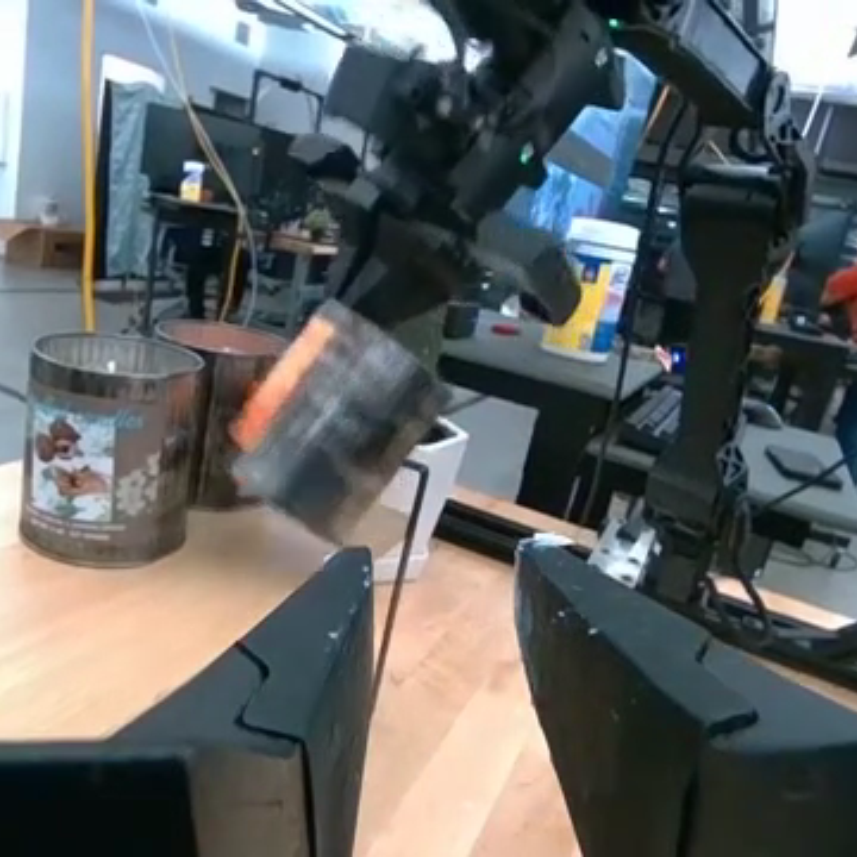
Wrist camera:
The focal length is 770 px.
Q1. please estimate depth for the round can @ (110, 382)
(A) 31.4 cm
(B) 63.5 cm
A1. A

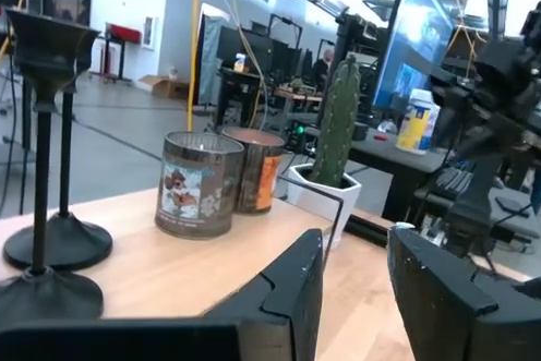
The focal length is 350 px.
Q2. please estimate depth for the round can @ (202, 156)
(A) 31.4 cm
(B) 129.7 cm
(C) 63.8 cm
A2. A

